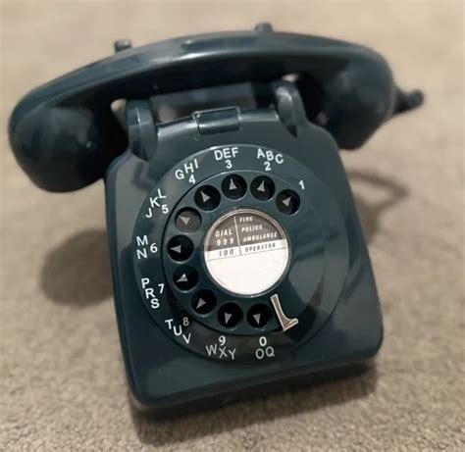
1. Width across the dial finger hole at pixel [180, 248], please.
1.4 centimeters
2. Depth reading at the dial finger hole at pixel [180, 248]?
55.9 centimeters
